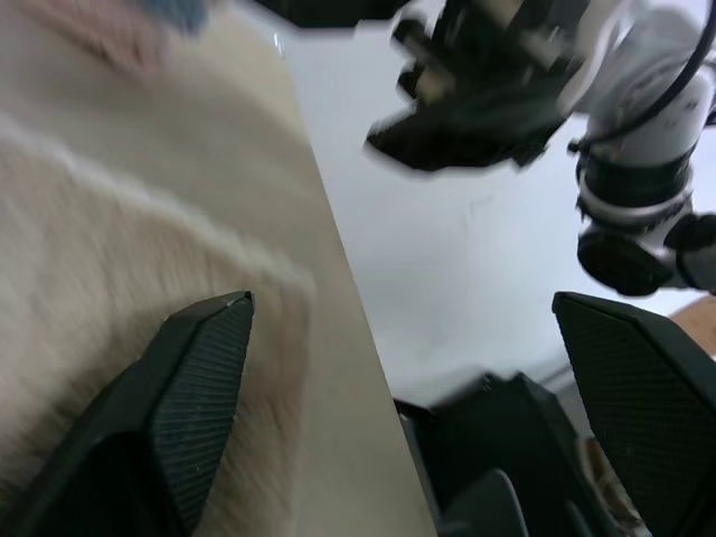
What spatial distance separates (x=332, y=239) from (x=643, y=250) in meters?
0.22

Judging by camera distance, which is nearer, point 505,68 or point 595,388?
point 595,388

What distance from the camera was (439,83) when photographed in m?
0.17

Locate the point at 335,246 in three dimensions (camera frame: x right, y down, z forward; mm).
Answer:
(-16, -16, 305)

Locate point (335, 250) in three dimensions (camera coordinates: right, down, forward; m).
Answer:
(-0.016, -0.014, 0.302)

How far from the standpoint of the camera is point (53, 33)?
220mm

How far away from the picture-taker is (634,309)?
81 mm

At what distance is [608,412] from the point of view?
0.08 m

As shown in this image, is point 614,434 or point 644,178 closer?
point 614,434

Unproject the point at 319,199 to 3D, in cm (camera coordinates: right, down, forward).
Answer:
(-3.0, -5.4, 34.0)

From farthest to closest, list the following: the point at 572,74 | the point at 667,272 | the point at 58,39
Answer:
the point at 667,272, the point at 58,39, the point at 572,74

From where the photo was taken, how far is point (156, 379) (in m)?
0.06

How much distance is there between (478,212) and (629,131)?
0.66 m

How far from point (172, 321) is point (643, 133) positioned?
0.897ft

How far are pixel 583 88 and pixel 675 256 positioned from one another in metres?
0.21

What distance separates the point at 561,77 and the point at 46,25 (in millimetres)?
245

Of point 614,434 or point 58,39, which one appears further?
point 58,39

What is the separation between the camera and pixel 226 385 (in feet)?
0.27

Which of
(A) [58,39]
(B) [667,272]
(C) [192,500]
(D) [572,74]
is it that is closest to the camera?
(C) [192,500]

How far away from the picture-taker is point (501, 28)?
139mm

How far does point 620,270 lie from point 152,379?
339 mm

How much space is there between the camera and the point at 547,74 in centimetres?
14.1

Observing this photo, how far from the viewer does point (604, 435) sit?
0.08 m
